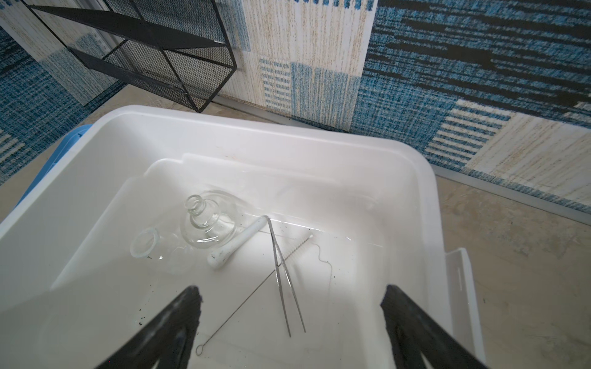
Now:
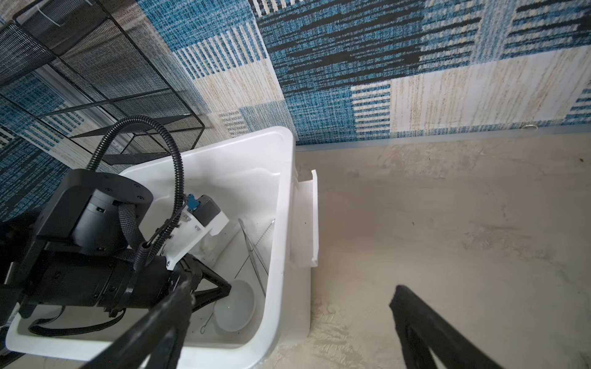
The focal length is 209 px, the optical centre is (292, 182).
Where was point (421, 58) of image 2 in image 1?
[579, 104]
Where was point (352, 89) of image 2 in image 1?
[458, 102]
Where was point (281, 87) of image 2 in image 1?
[367, 60]
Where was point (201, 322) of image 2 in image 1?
[201, 339]
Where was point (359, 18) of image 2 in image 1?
[549, 13]
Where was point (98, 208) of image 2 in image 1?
moved
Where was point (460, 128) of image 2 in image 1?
[546, 195]
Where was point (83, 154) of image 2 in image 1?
[47, 36]
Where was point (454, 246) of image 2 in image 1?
[530, 348]
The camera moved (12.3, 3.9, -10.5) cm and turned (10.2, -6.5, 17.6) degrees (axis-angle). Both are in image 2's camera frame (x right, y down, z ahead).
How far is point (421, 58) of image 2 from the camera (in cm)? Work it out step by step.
In image 1: (579, 104)
Lens distortion: small, but non-square pixels can throw off triangulation
Estimated depth ≈ 33.2 cm
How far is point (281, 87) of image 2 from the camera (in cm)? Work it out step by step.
In image 1: (367, 60)
Lens distortion: small, but non-square pixels can throw off triangulation
Estimated depth ≈ 43.7 cm
